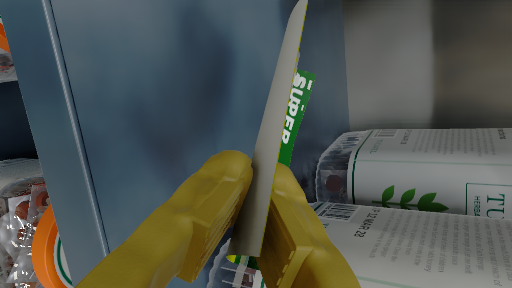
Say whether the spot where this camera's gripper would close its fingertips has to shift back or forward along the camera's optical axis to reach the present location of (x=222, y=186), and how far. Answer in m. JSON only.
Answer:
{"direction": "back", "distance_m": 0.024}

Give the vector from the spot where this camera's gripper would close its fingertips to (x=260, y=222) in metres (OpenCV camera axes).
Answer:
(0.005, 0.007, -0.028)

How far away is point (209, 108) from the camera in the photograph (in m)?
0.22

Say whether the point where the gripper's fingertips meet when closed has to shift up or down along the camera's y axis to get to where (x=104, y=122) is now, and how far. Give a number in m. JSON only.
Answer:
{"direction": "up", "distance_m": 0.026}

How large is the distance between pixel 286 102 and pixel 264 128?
0.050 ft

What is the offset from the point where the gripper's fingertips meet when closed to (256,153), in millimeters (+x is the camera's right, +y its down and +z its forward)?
(4, -13, -5)

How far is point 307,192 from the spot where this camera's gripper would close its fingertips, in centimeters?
23.8

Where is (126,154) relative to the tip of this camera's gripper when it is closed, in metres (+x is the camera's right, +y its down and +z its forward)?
(-0.056, -0.011, 0.032)

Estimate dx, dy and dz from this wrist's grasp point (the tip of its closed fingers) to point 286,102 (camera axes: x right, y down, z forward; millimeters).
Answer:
(14, -30, -15)

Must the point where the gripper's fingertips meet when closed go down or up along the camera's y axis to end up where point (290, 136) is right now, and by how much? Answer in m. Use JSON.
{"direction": "up", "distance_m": 0.020}

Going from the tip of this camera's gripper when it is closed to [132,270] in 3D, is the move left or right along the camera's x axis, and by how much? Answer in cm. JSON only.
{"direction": "left", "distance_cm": 2.2}

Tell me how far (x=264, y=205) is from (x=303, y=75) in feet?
0.34

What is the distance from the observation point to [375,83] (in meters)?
0.53

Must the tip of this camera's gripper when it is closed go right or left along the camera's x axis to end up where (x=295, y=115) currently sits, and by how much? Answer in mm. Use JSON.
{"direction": "right", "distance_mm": 25}

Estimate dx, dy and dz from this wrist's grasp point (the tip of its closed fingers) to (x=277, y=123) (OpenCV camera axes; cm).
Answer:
(1.1, -2.3, -1.5)

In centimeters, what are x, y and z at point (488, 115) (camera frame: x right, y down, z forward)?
(30.6, -3.7, 47.2)

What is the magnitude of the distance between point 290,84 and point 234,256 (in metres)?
0.07

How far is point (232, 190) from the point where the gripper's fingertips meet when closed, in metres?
0.03

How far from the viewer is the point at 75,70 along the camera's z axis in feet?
0.47

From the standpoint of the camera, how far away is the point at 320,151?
39.6 cm
